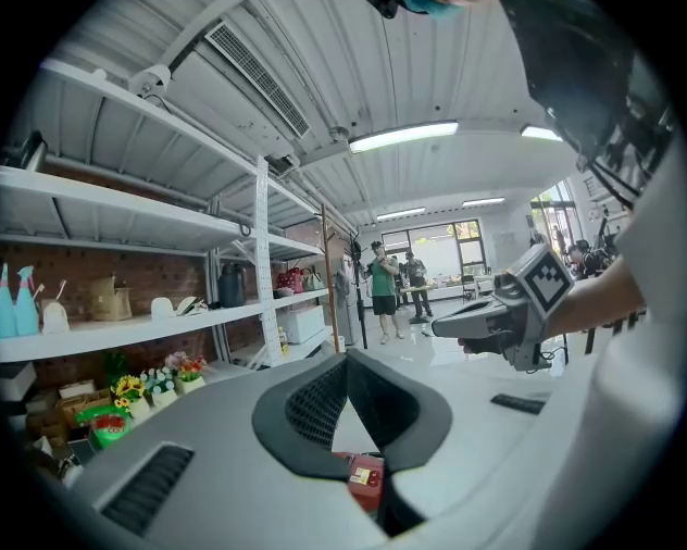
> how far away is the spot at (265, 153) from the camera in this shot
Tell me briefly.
143 cm or so.
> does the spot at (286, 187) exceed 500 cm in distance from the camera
No.
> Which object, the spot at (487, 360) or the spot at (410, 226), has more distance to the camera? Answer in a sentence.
That would be the spot at (410, 226).
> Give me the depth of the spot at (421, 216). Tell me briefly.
513 cm.
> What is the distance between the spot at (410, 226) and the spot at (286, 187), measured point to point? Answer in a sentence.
My estimate is 446 cm.
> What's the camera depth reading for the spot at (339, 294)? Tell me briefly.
About 120 cm.
